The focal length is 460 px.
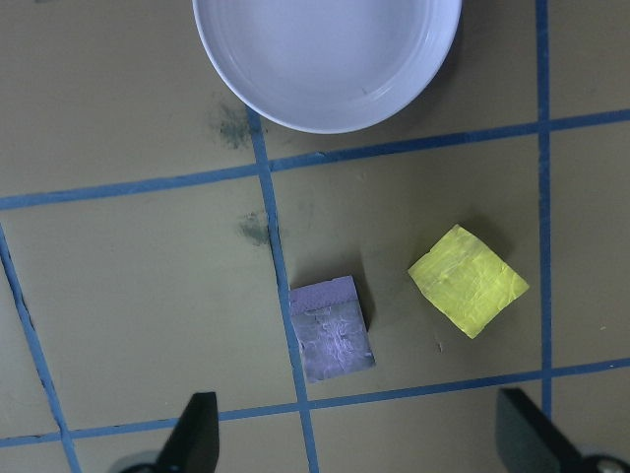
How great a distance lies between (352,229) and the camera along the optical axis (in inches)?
16.03

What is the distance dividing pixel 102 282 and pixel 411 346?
11.60 inches

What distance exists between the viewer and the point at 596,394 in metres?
0.453

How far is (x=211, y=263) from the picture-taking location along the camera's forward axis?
41.3 centimetres

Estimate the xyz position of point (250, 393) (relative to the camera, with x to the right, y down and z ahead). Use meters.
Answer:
(-0.069, 0.157, 0.447)

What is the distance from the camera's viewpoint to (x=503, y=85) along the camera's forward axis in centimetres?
37.8

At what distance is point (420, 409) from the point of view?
1.491ft

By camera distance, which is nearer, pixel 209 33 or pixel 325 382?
pixel 209 33

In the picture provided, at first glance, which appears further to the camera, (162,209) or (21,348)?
(21,348)

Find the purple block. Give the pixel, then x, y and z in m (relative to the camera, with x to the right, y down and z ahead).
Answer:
(332, 336), at (0.009, 0.083, 0.370)

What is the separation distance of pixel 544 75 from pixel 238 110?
0.256 m

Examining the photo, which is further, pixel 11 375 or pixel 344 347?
pixel 11 375

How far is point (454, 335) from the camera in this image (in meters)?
0.435

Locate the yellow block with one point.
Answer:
(468,281)

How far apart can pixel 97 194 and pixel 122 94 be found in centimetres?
8.9

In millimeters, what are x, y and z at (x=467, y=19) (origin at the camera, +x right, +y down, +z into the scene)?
(118, -172, 365)

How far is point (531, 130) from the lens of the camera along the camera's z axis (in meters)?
0.388

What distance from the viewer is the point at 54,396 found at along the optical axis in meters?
0.445
